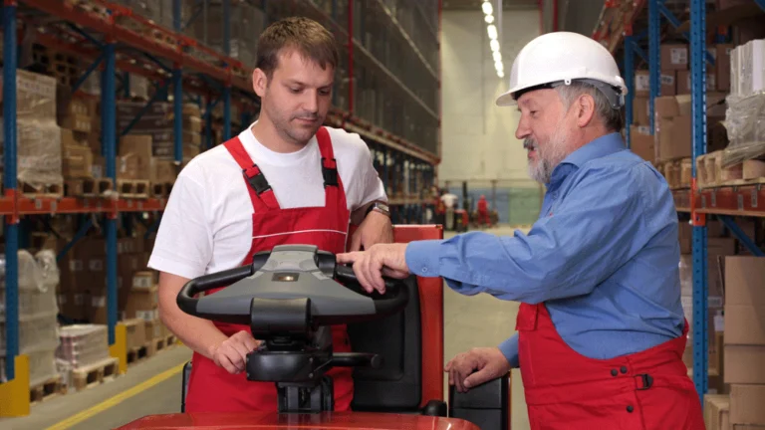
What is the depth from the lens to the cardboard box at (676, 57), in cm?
733.2
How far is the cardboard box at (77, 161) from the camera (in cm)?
735.2
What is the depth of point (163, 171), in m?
9.000
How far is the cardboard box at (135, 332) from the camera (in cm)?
842.2
